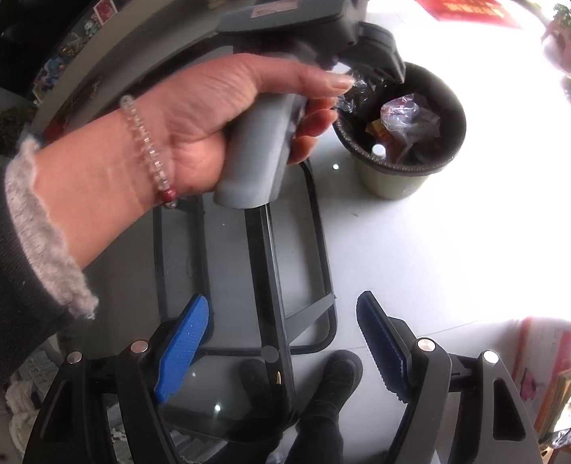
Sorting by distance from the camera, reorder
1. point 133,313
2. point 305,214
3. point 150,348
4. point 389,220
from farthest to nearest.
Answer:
point 305,214, point 389,220, point 133,313, point 150,348

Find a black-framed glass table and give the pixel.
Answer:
(268, 289)

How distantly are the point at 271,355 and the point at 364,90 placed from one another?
0.502m

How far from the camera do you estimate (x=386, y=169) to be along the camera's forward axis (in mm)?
395

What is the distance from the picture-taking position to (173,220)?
0.728 meters

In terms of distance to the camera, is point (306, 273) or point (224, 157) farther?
point (306, 273)

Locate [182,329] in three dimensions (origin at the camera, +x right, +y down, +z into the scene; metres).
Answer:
(-0.044, 0.042, 0.093)

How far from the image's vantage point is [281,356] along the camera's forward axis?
21.8 centimetres

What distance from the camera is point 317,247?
2.220 feet

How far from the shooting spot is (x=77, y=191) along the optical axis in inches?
2.86

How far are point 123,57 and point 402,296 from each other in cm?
267.8

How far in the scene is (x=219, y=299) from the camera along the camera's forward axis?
74.4cm

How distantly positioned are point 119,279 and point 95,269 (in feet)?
0.192

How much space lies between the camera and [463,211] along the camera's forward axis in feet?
1.842

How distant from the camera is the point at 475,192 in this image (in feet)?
1.816

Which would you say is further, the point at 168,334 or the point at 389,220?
the point at 389,220

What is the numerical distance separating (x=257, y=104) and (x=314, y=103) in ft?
0.146

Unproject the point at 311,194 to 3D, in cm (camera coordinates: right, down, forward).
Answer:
(7.4, -10.5, 67.8)
